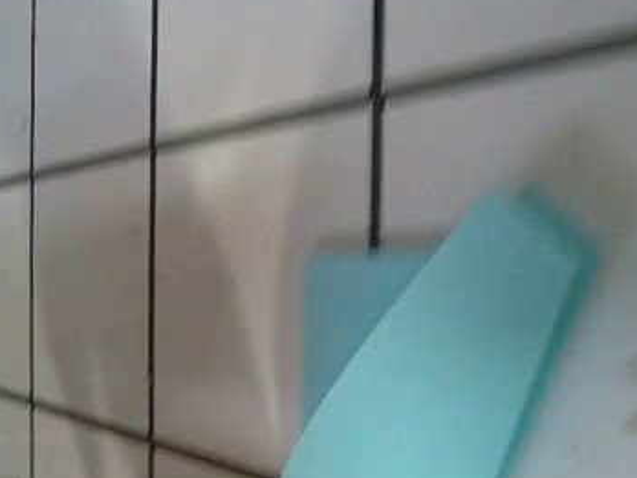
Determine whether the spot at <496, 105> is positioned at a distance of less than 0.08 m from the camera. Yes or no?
no
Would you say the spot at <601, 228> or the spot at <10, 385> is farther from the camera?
the spot at <10, 385>
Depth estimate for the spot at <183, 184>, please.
0.233 m
